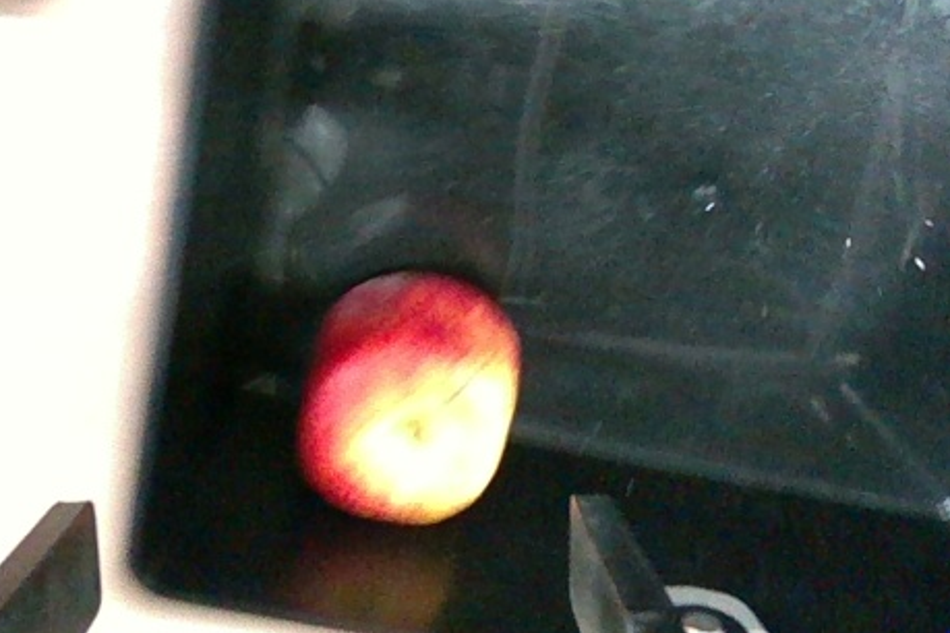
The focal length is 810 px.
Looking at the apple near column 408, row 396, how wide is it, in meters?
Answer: roughly 0.062 meters
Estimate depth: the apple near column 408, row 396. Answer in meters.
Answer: roughly 0.230 meters
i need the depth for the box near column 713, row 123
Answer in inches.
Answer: roughly 10.5 inches
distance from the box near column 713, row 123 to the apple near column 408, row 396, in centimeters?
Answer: roughly 13.6 centimeters
